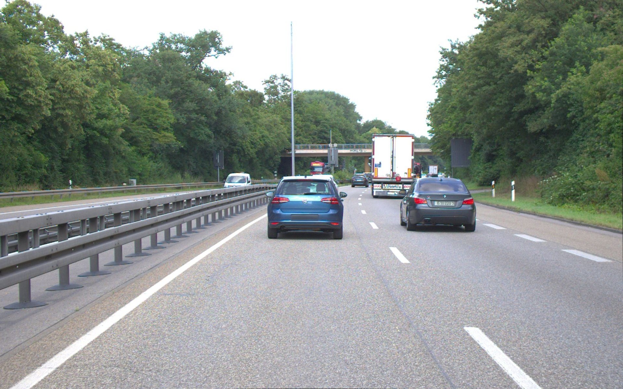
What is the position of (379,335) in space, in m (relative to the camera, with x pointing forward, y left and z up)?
(10.52, -0.66, -1.36)

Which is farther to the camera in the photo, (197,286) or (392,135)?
(392,135)

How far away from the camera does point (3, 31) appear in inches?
2551

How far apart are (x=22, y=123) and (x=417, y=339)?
194 ft

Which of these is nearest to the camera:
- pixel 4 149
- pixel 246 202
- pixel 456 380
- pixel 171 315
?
pixel 456 380

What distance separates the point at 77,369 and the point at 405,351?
111 inches

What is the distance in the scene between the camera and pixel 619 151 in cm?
4475

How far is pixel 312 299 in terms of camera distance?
13.5 meters

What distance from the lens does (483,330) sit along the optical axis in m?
10.9

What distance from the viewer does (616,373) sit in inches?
343

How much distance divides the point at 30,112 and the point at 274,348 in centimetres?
5915

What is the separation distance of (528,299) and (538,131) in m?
51.5

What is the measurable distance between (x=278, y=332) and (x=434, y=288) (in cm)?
459

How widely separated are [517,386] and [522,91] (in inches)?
2149

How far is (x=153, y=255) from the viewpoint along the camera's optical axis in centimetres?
2063

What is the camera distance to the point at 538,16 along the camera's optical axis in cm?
6054

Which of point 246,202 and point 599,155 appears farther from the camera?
point 599,155

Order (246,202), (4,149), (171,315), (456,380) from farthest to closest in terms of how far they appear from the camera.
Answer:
1. (4,149)
2. (246,202)
3. (171,315)
4. (456,380)

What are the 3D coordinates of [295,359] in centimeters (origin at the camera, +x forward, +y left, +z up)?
(913, 11, -138)

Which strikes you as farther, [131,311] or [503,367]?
[131,311]

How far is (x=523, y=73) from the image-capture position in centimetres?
6115

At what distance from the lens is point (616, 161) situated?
4386cm

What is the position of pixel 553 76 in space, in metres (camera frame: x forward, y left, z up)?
(55.29, -12.11, 5.66)
